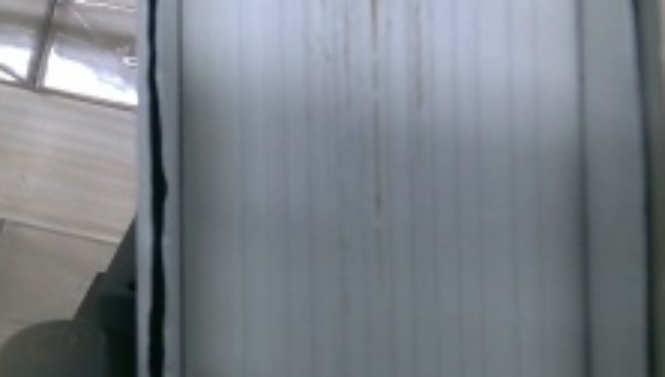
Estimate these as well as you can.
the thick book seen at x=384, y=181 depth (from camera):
61 millimeters.
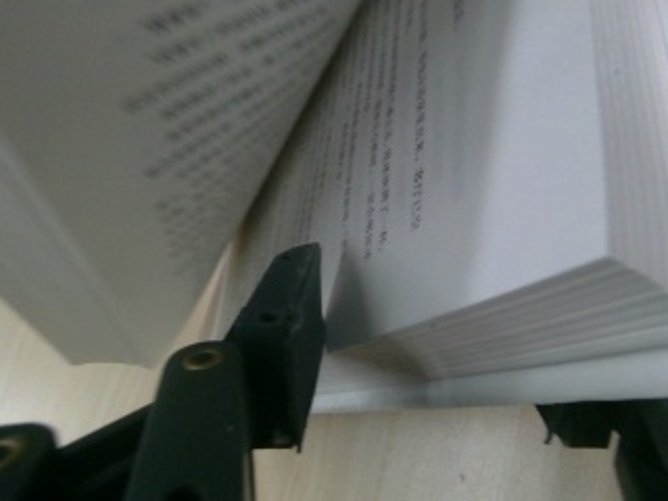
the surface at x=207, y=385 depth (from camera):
63 millimeters.
